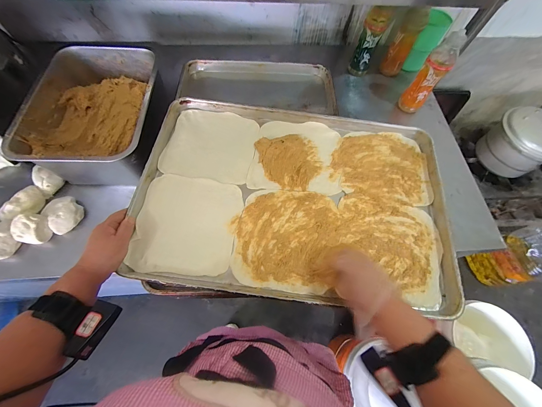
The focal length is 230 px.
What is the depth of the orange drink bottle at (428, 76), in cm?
67.3
